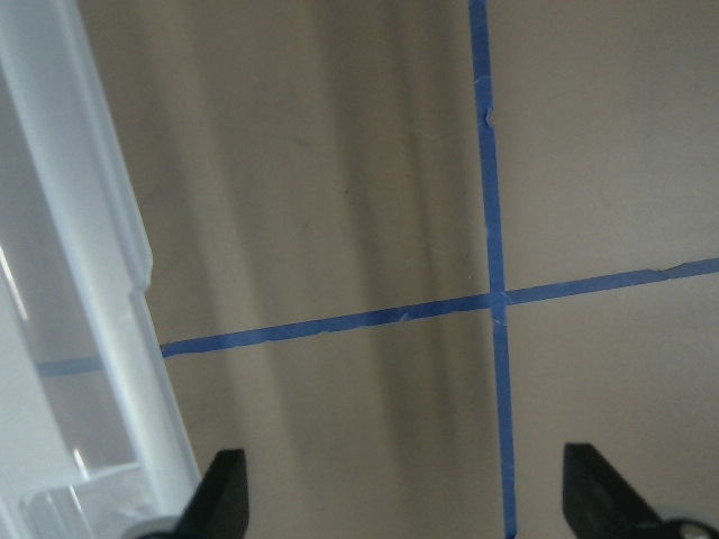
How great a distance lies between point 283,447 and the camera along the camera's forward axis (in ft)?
1.17

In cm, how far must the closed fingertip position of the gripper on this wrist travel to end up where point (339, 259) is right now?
17.7

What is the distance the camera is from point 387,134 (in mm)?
304

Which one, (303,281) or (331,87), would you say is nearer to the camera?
(331,87)

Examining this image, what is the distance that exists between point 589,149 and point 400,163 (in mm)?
116

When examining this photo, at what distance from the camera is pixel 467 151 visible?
31.1cm

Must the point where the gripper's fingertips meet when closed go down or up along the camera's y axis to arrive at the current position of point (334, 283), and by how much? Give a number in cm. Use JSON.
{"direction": "up", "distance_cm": 4.9}

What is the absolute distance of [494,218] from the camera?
1.064 ft

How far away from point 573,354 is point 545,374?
0.02 m

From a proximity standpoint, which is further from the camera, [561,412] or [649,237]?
[561,412]

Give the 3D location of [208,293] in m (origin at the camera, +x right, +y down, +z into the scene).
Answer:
(-0.094, 0.015, 0.321)

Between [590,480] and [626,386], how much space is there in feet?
0.91

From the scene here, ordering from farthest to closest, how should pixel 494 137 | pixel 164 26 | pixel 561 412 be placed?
pixel 561 412
pixel 494 137
pixel 164 26

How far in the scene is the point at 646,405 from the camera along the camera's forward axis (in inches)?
14.77

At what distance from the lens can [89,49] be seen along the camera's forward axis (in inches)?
10.88

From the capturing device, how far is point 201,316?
32.5 centimetres

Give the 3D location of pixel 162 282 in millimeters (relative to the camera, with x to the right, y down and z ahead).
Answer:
(-121, 8, 316)

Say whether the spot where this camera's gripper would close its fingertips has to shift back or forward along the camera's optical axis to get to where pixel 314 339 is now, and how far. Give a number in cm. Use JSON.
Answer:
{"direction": "forward", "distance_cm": 17.7}

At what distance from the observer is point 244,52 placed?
284 mm

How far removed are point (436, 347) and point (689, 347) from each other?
18.0 cm

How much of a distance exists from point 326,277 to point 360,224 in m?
0.04

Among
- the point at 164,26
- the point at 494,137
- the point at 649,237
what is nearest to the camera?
the point at 164,26

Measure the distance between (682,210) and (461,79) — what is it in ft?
0.55

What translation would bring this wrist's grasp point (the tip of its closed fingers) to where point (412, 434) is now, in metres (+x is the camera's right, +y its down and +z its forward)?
(0.024, 0.057, 0.204)

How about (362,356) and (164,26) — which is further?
(362,356)

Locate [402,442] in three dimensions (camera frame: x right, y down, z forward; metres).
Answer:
(0.029, 0.121, 0.365)

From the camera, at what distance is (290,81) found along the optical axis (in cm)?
29.0
